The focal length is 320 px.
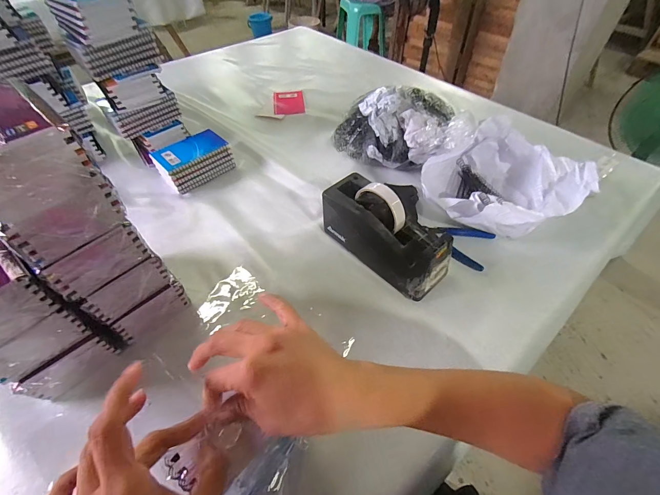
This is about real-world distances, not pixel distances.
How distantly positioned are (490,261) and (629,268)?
144.2 cm

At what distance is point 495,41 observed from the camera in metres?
1.76

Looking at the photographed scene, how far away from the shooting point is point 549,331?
45.3 centimetres

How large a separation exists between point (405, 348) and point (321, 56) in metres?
0.96

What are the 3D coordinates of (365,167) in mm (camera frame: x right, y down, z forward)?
(71, -162, 650)

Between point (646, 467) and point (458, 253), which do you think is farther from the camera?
point (458, 253)

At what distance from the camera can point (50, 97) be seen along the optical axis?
0.56m

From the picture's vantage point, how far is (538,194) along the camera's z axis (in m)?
0.56

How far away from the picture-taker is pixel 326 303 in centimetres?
46.4

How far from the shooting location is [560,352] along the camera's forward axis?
118.8 cm

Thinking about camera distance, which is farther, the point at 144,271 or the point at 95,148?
the point at 95,148

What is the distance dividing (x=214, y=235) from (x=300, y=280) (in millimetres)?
178

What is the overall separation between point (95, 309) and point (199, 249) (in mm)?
184

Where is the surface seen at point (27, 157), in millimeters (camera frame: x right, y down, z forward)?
(-242, -72, 257)

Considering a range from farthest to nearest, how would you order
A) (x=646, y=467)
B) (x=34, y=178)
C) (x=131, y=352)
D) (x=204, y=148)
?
1. (x=204, y=148)
2. (x=131, y=352)
3. (x=34, y=178)
4. (x=646, y=467)

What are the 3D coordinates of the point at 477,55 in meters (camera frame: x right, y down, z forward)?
(0.856, -1.118, 1.864)

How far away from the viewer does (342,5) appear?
7.070 ft

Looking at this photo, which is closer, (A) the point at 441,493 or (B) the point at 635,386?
(A) the point at 441,493

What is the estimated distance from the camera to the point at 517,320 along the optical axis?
1.479 ft

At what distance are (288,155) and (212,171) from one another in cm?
16.1

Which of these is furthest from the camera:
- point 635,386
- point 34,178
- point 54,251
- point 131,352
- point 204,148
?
point 635,386

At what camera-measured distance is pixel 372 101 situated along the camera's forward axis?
1.887ft

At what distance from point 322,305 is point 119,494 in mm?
313
